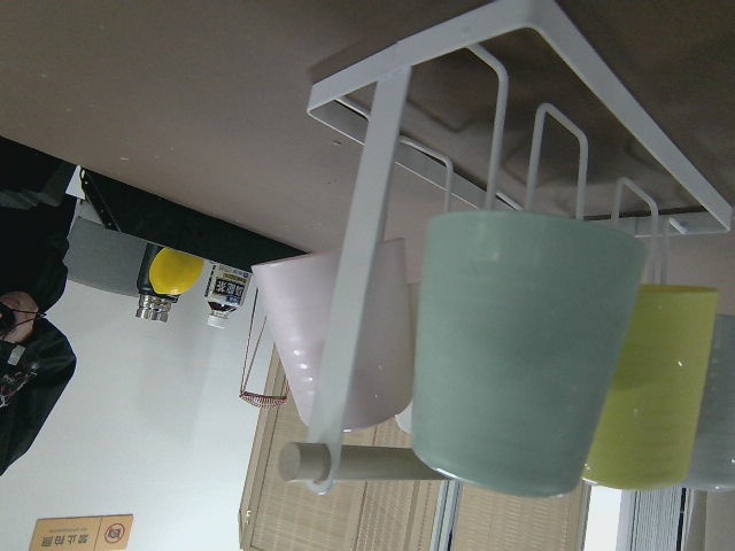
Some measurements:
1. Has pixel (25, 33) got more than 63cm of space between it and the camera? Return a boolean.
False
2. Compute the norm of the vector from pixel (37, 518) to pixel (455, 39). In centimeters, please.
Roughly 262.9cm in a straight line.
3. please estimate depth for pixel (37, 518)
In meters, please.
Its depth is about 2.161m.
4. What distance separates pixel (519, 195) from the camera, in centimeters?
About 36.3cm from the camera.
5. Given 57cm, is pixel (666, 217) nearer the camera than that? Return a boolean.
True
